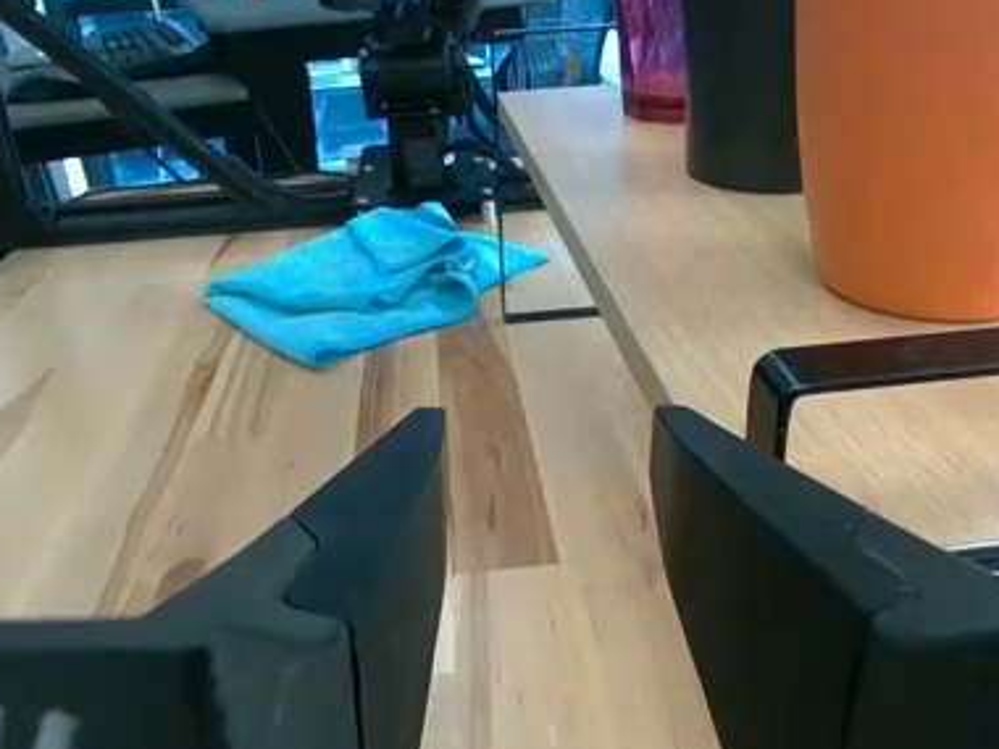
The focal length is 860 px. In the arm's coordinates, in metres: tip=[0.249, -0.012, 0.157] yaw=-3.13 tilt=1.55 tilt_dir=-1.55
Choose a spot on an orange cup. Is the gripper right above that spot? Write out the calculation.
Orange cup: at (989, 59)
Where the gripper would land: below the picture
Offset right in the picture ≈ 0.093 m
Offset up in the picture ≈ 0.080 m
Picture right, in the arm's axes = (cos(yaw), sin(yaw)) = (cos(-3.13), sin(-3.13)) = (-1.000, -0.012)
Picture up, in the arm's axes = (-sin(yaw), cos(yaw)) = (0.012, -1.000)
Move = offset right × picture right + offset up × picture up = 0.093 × (-1.000, -0.012) + 0.080 × (0.012, -1.000) = (-0.092, -0.081) m
New position = tip + move = (0.249, -0.012) + (-0.092, -0.081) = (0.157, -0.093) m
Length of the move = √((-0.092)² + (-0.081)²) = 0.123 m
Lined up (within 0.02 m)? 0.123 ≥ 0.02, so no
